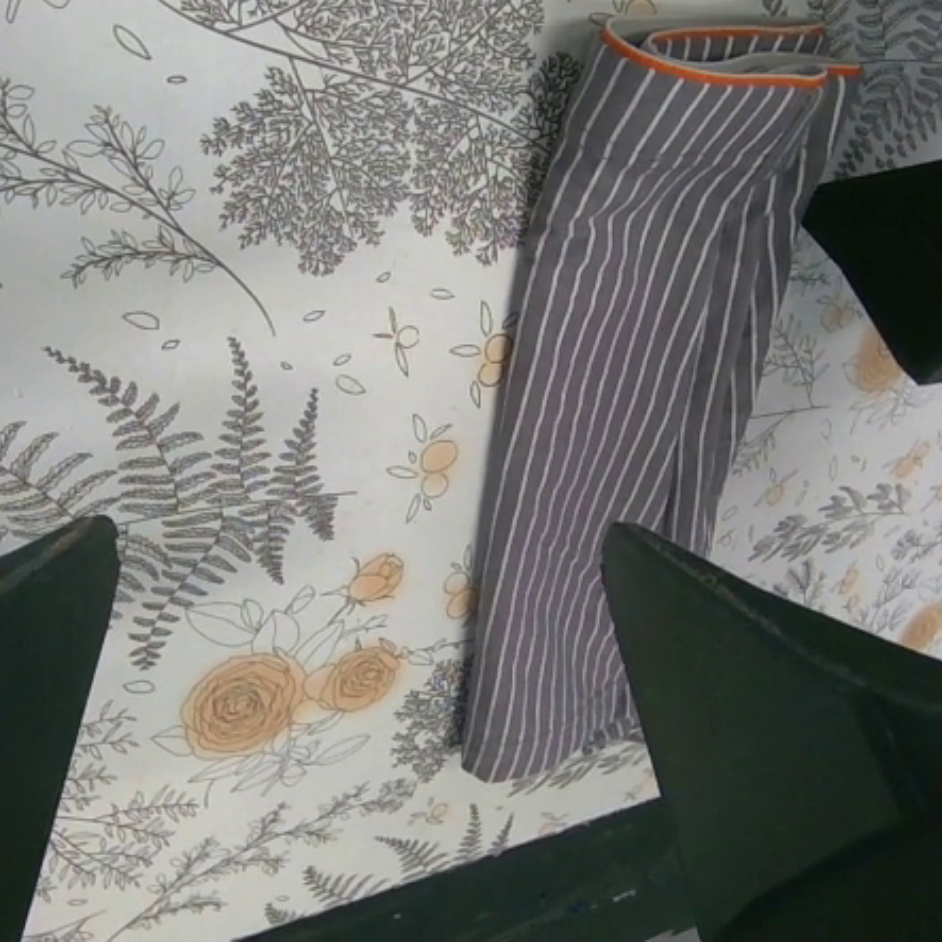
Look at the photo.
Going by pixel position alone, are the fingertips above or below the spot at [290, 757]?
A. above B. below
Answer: A. above
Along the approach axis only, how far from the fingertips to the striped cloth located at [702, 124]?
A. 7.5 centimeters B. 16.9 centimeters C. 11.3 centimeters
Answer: C. 11.3 centimeters
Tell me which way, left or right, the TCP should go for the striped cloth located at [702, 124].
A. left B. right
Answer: B. right
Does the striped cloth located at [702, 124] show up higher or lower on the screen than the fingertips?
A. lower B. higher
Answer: B. higher
